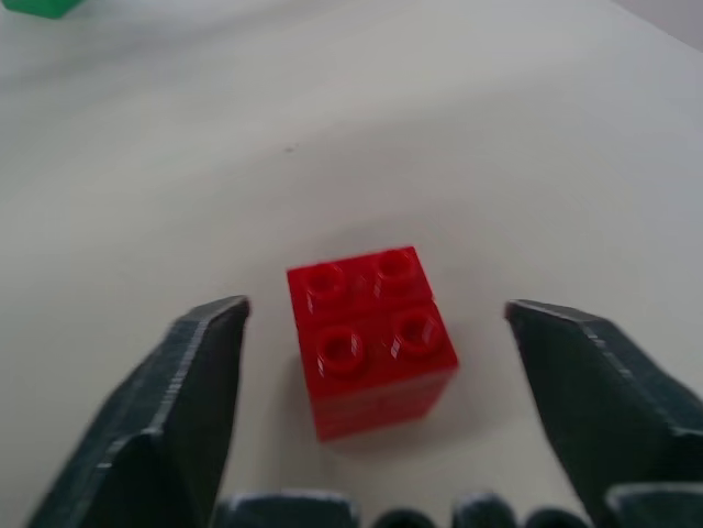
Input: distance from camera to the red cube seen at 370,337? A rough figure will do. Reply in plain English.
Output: Approximately 0.10 m.
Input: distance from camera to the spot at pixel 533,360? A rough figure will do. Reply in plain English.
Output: Approximately 0.09 m.
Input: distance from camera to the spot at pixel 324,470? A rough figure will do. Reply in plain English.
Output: Approximately 0.10 m.
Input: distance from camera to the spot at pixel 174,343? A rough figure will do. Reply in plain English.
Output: Approximately 0.07 m.
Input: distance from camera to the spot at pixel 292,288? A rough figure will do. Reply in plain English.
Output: Approximately 0.10 m.
